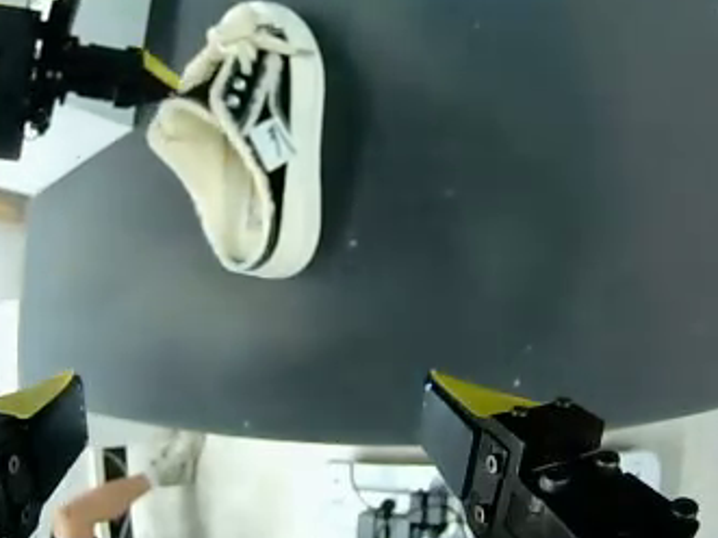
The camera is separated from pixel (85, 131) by 51.6 cm.
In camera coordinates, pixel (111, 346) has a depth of 49.6 cm.
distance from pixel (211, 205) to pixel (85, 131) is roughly 32.4 cm
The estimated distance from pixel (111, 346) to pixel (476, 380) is 42.9 cm.
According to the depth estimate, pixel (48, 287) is 61.9 cm from the camera.
